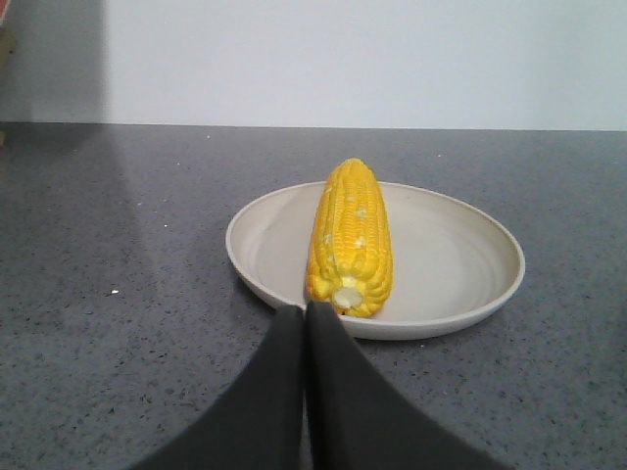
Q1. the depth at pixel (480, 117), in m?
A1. 0.667 m from the camera.

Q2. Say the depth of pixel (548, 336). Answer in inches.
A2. Its depth is about 11.0 in.

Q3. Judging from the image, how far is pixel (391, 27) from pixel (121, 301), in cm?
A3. ~48.1 cm

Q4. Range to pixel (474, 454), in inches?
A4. Roughly 2.4 in.

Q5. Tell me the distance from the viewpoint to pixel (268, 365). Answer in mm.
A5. It's about 89 mm away.

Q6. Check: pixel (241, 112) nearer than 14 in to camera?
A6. No

